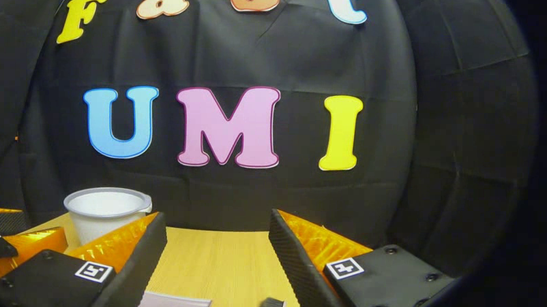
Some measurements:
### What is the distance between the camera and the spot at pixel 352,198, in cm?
Maybe 61.1 cm.

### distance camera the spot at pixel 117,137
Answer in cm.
50.3 cm or so.

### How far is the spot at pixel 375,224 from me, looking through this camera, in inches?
Estimated at 25.1 in.

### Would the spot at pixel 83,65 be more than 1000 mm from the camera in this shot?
No.

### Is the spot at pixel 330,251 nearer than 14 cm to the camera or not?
Yes.

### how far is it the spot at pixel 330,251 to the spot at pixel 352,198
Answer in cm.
approx 55.9 cm

